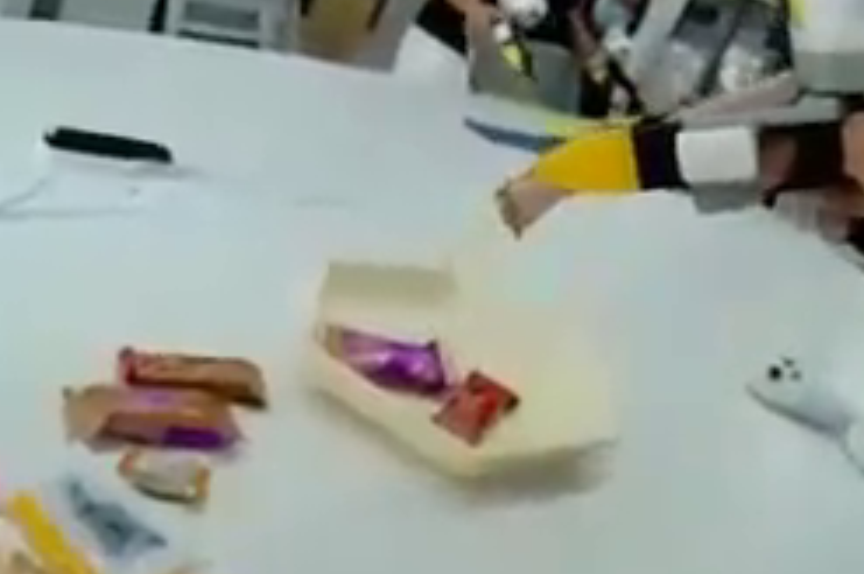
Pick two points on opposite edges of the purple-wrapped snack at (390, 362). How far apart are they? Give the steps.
Actual span ~ 7.3 cm
Edges: (331, 353), (448, 371)
Span in the image = sqrt((448 - 331)**2 + (371 - 353)**2) = 118 px
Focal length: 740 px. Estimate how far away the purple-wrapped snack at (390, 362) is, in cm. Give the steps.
Distance = focal length * actual span / span in the image = 740 * 7.3 / 118 = 45.8 cm
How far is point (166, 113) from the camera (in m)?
0.707
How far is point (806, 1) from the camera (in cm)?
27.3
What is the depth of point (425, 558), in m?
0.335
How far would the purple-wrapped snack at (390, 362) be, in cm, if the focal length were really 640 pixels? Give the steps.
Distance = focal length * actual span / span in the image = 640 * 7.3 / 118 = 39.6 cm
